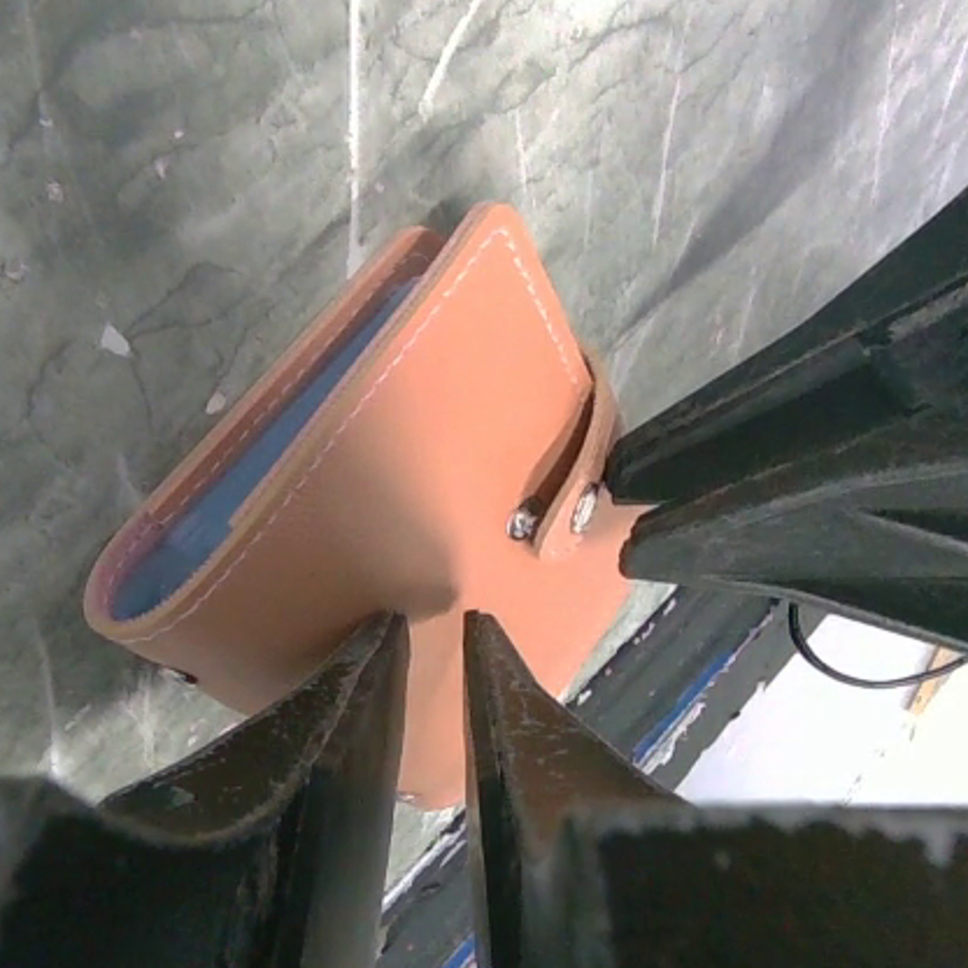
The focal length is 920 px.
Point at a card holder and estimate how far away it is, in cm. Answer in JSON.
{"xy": [408, 468], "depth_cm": 13.1}
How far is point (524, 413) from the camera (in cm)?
14.5
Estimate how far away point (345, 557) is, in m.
0.129
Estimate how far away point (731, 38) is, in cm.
17.1
